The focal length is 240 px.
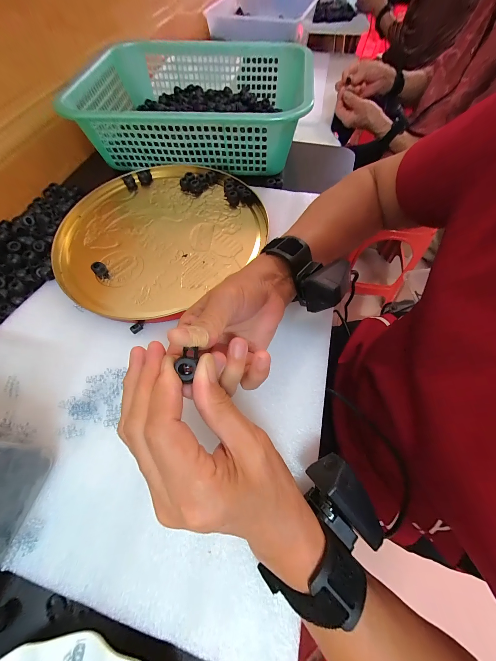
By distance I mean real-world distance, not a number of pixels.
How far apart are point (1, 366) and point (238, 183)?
39.5 cm

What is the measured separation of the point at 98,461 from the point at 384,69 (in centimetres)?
107.7

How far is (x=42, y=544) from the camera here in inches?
7.82

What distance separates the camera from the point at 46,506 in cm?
21.0

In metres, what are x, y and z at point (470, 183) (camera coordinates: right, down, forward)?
(0.183, -0.121, 0.201)

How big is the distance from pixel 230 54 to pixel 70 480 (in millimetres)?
748

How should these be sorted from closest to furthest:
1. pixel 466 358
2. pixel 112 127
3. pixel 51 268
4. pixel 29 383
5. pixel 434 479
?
pixel 466 358, pixel 434 479, pixel 29 383, pixel 51 268, pixel 112 127

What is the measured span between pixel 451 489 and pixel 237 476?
0.186 metres

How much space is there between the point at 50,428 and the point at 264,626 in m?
0.245

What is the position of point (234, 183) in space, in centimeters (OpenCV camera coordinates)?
(-2.1, -23.7, 39.3)

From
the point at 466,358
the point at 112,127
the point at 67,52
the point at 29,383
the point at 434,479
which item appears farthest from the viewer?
the point at 67,52

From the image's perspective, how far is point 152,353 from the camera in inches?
6.14

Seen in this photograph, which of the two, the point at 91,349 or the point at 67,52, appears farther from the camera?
the point at 67,52

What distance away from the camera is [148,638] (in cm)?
17.1

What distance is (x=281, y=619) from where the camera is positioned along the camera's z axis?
17.8 centimetres

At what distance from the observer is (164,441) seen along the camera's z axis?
0.122 metres

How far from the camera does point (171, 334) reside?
0.144 meters

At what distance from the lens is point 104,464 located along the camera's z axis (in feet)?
0.735

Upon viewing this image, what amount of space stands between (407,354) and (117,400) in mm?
320

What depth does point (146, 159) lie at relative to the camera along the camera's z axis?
42.4 cm

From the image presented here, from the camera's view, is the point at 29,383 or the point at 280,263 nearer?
the point at 280,263

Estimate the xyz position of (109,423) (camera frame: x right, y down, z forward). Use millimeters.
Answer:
(-136, 91, 240)

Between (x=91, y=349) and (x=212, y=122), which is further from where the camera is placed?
(x=212, y=122)
